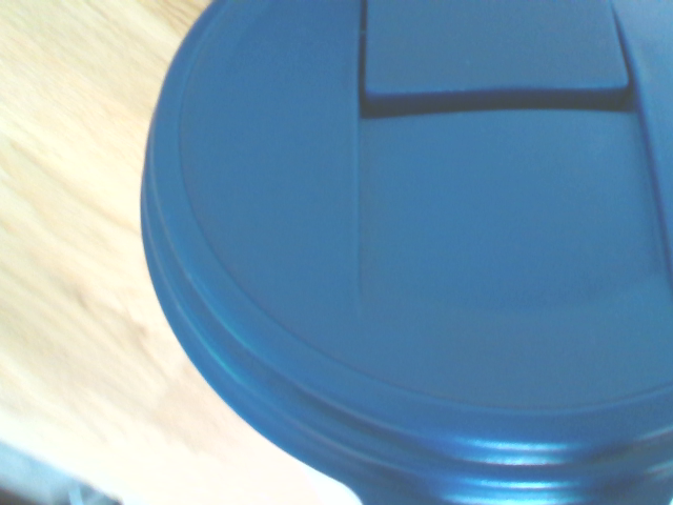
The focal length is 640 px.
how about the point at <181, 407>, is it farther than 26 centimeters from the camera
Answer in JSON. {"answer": true}
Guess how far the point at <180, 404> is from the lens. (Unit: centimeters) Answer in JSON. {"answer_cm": 41.1}
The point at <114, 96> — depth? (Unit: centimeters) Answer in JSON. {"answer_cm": 37.1}
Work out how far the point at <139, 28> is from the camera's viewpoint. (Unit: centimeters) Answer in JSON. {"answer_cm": 36.8}
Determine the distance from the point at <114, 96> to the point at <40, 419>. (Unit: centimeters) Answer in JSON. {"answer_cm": 20.0}
